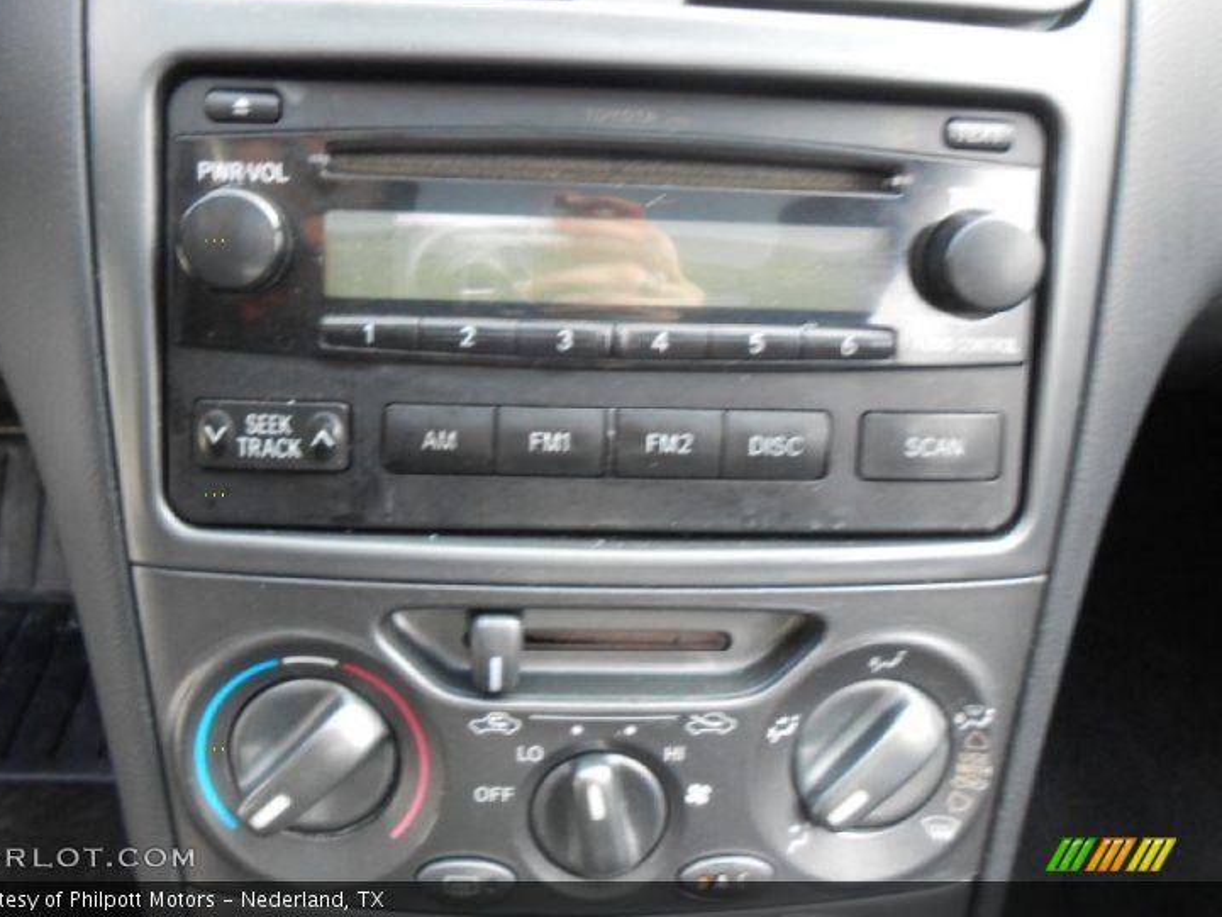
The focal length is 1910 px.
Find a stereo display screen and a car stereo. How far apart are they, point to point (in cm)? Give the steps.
Stereo display screen: pixel (604, 263), depth ~ 43.6 cm
Car stereo: pixel (599, 309), depth ~ 43.7 cm
Offset across the image ~ 1.0 cm
Depth offset = 43.7 - 43.6 = 0.1 cm
Total distance = sqrt(offset across the image**2 + depth offset**2) = sqrt(1.0**2 + 0.1**2) = 1.0 cm
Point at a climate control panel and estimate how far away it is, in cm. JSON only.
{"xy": [583, 746], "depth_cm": 46.3}
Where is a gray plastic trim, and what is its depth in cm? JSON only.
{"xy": [588, 50], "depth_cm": 42.4}
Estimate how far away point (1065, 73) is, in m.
0.437
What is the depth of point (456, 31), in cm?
42.3
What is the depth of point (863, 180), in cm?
44.3
